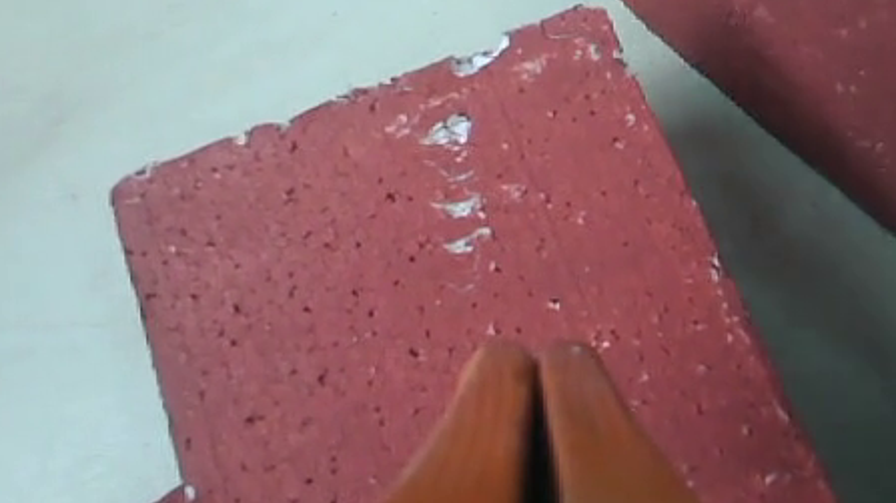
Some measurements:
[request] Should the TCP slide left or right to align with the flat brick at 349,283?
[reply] Left.
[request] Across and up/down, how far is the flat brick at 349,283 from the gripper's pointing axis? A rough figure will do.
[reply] 4 centimeters left / 3 centimeters down.
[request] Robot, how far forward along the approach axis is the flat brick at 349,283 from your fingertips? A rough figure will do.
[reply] 9 centimeters.
